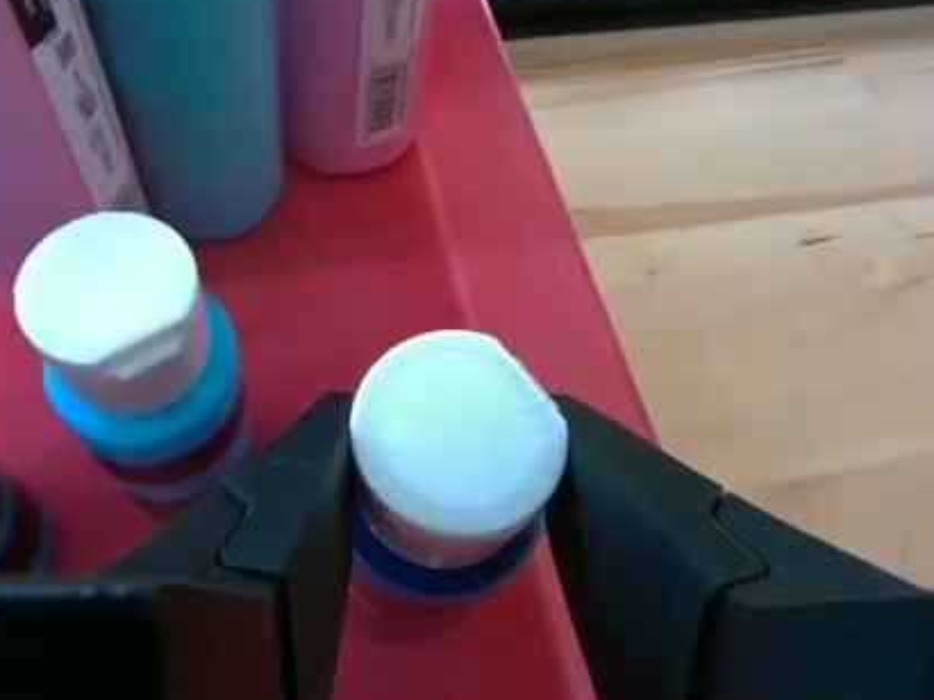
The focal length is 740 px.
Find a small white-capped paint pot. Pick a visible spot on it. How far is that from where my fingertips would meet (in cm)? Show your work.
Where the fingertips would meet: pixel (443, 437), depth ≈ 11.0 cm
Small white-capped paint pot: pixel (126, 326), depth ≈ 10.2 cm
Forward = object depth - fingertip depth = 10.2 - 11.0 = -0.8 cm
Right of the fingertips ≈ -4.4 cm
Down from the fingertips ≈ -1.7 cm
Distance = sqrt(forward^2 + right^2 + down^2) = sqrt((-0.8)^2 + (-4.4)^2 + (-1.7)^2) = 4.8 cm
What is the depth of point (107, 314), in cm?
10.2
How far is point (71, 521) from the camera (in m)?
0.187
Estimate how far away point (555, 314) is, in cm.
16.6
